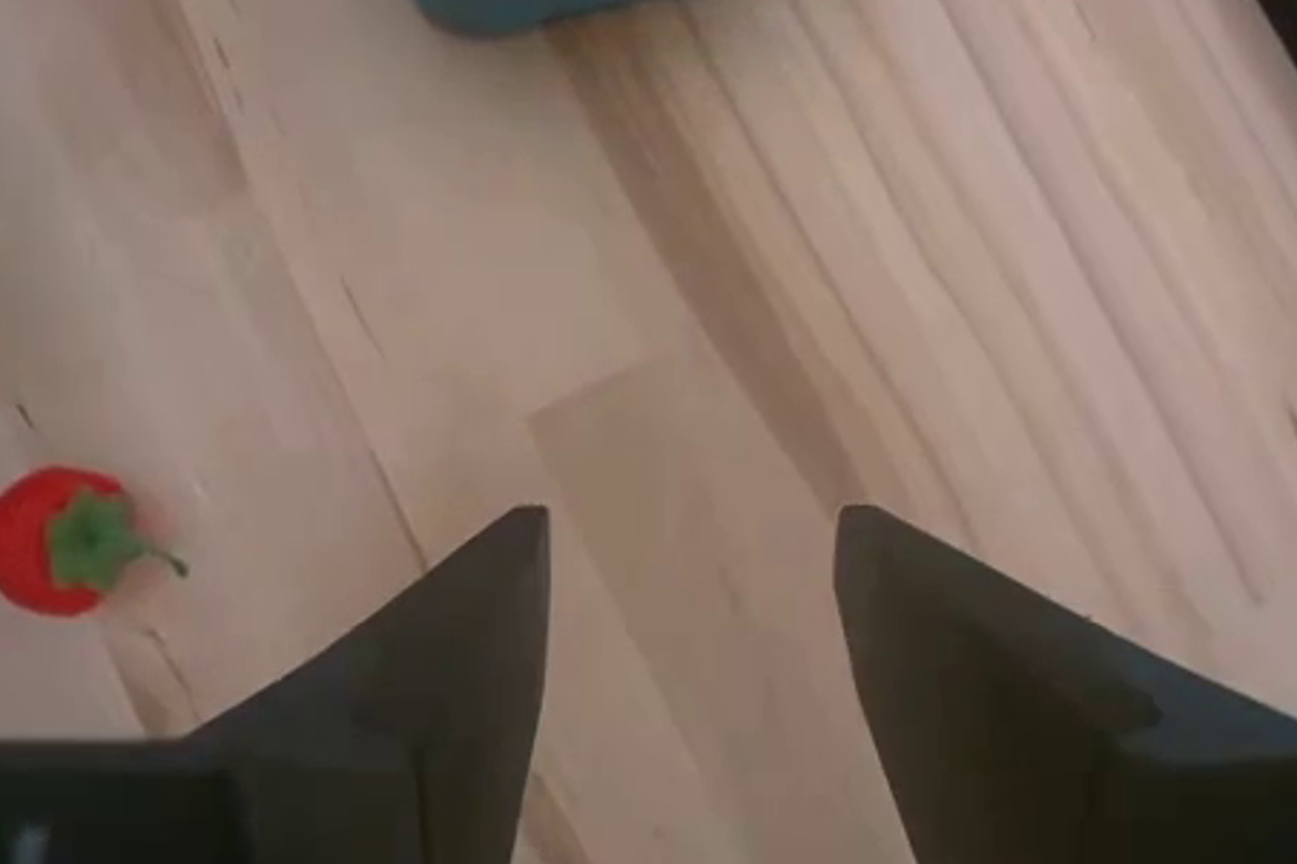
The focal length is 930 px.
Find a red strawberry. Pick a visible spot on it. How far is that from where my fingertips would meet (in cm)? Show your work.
Where the fingertips would meet: pixel (707, 535), depth ~ 10.9 cm
Red strawberry: pixel (61, 541), depth ~ 23.6 cm
Ahead = object depth - fingertip depth = 23.6 - 10.9 = 12.7 cm
Right of the fingertips ~ -15.3 cm
Down from the fingertips ~ 2.3 cm
Total distance = sqrt(ahead**2 + right**2 + down**2) = sqrt(12.7**2 + (-15.3)**2 + 2.3**2) = 20.0 cm
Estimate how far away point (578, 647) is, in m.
0.291
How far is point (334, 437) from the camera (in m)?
0.289
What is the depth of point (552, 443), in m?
0.300
